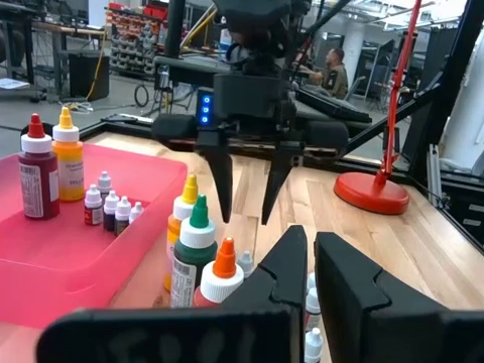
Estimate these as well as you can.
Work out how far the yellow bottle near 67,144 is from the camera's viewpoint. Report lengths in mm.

It's 408 mm away.

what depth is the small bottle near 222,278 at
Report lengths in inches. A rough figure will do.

Roughly 8 in.

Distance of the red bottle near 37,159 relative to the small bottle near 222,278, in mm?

I'd say 296 mm.

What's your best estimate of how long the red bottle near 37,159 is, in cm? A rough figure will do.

That's around 12 cm.

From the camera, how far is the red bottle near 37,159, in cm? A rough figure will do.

Estimated at 36 cm.

